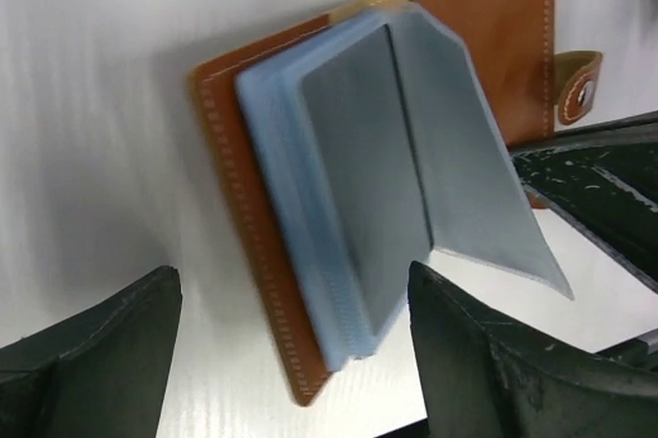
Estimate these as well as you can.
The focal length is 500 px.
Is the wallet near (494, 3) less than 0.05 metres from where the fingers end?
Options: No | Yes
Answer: No
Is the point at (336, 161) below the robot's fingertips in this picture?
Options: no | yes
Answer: no
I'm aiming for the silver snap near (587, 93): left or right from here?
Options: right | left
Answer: right
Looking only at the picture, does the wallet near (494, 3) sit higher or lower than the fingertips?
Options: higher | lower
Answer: higher
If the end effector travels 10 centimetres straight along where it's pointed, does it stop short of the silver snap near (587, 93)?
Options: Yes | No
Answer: No
